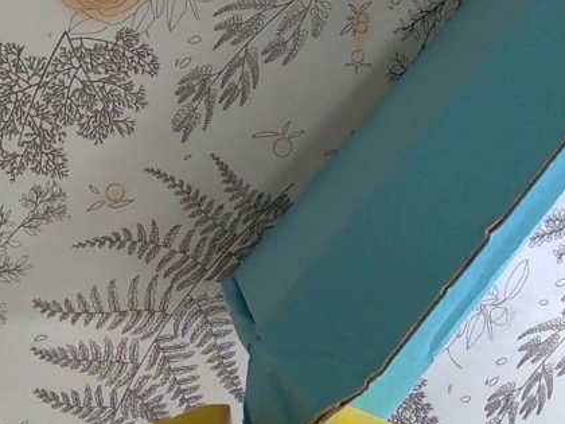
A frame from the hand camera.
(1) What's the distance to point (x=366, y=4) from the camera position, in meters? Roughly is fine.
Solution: Roughly 0.24 m.
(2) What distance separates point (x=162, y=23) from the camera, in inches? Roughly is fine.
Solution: About 9 in.
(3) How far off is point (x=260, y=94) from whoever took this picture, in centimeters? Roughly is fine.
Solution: 23 cm or so.
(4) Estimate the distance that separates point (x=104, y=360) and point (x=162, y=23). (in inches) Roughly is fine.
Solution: Estimated: 6 in.
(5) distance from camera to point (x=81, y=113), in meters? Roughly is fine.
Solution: 0.21 m from the camera.
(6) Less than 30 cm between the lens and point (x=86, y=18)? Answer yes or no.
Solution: Yes
